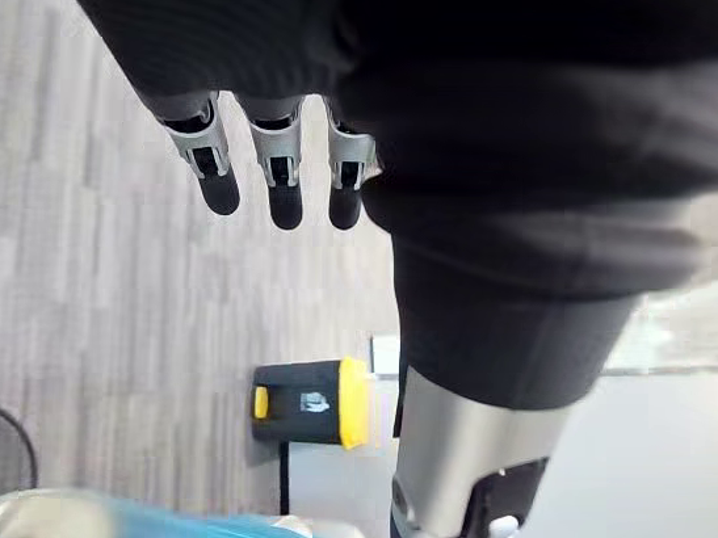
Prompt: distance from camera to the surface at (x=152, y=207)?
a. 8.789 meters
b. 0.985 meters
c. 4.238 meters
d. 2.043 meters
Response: b

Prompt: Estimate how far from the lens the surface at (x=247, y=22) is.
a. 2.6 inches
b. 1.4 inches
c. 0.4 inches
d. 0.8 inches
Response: a

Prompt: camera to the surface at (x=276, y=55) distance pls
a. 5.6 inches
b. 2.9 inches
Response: b

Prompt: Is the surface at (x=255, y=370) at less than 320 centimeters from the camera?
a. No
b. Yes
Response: b

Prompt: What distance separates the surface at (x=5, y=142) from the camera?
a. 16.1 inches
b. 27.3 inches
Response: b

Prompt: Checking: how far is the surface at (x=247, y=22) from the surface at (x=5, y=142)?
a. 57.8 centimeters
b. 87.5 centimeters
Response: b

